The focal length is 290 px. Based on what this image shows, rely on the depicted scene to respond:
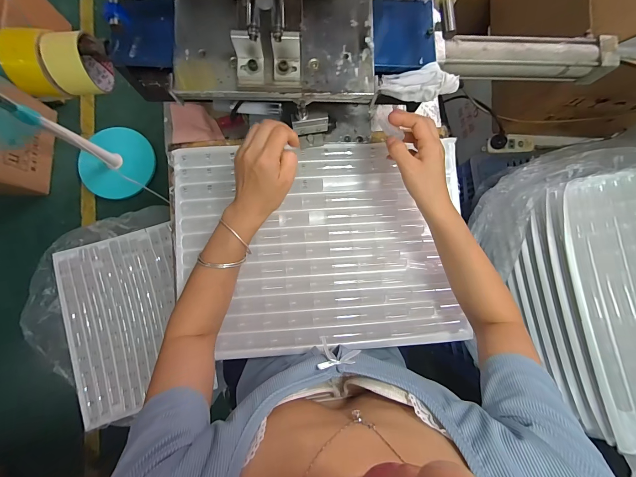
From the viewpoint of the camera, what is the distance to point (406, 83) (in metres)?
0.39

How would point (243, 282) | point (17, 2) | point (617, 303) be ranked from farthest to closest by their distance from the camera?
1. point (17, 2)
2. point (617, 303)
3. point (243, 282)

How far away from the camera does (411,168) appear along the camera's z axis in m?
0.34

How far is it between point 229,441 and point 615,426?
0.65 m

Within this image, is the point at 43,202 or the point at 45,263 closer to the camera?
the point at 45,263

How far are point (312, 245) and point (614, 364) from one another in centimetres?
54.4

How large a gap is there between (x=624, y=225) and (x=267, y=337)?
629 mm

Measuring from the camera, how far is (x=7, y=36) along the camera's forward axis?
41.2 cm

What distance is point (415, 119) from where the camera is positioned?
34.5cm

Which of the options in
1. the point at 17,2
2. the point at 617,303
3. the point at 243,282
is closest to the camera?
the point at 243,282

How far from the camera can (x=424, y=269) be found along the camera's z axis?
0.46m

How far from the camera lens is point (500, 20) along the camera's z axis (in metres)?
0.82

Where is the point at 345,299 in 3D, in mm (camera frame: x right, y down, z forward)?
(43, 98, 455)

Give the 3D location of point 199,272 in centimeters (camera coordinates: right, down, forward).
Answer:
(-14.6, 4.2, 35.2)

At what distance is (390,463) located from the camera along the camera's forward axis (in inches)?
7.63

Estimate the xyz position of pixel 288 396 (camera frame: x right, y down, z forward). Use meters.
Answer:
(-0.027, 0.143, 0.259)

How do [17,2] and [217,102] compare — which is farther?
[17,2]

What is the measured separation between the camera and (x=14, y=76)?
404 millimetres

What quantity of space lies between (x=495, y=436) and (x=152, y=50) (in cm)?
54.9

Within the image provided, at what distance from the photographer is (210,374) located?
12.96 inches

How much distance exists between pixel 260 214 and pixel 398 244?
0.778 ft

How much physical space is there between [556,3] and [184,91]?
82.0 cm

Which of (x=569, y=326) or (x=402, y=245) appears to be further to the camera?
(x=569, y=326)
